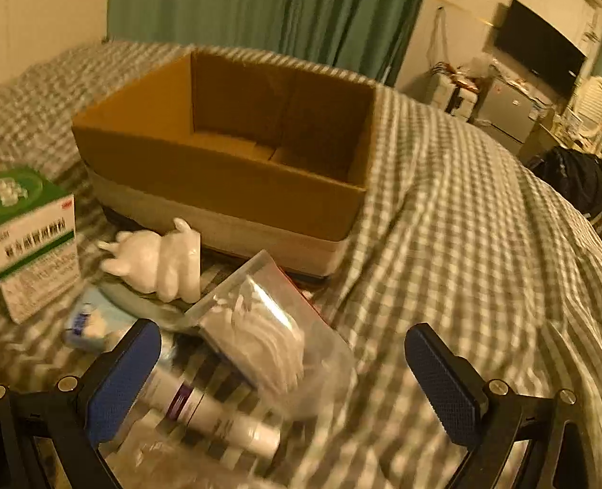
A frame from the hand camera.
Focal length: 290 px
In this photo, of pixel (285, 373) and pixel (519, 266), the more distant one is pixel (519, 266).
Of the open cardboard box at (232, 156) and pixel (410, 3), the one nearer the lens is the open cardboard box at (232, 156).
The image puts pixel (294, 397) at a depth of 149 mm.
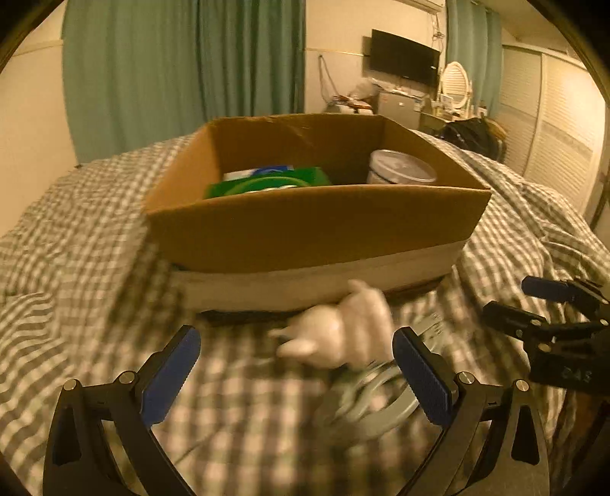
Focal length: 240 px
In this photo, of pixel (321, 363) and the green packet at (267, 181), the more distant one is the green packet at (267, 181).
Of pixel (418, 301) and the open cardboard box at (316, 225), the one nearer the lens is the open cardboard box at (316, 225).
The image puts the round white tub at (400, 168) at a depth of 177 mm.
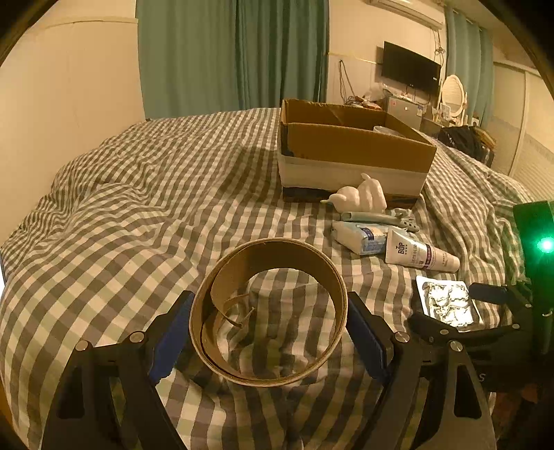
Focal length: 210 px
In this photo, of the checked bed at (121, 215) and pixel (268, 240), the more distant one is the checked bed at (121, 215).
Of pixel (371, 331) and pixel (392, 128), the one nearer the lens is pixel (371, 331).
The image puts pixel (240, 379) at a depth of 77 mm.
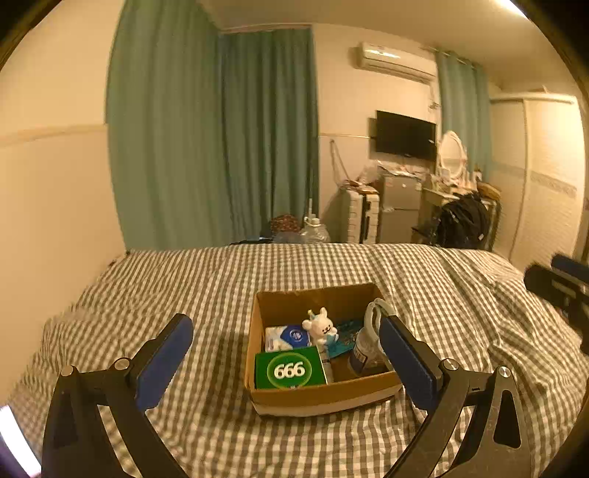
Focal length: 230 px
In this photo, of the white plush bear at (321, 327) and the checked bedspread at (206, 287), the more distant one is the checked bedspread.
Of the cardboard box at (324, 395) and pixel (277, 246), the one nearer the lens is the cardboard box at (324, 395).
The image puts pixel (234, 70) at a depth of 1751 mm.
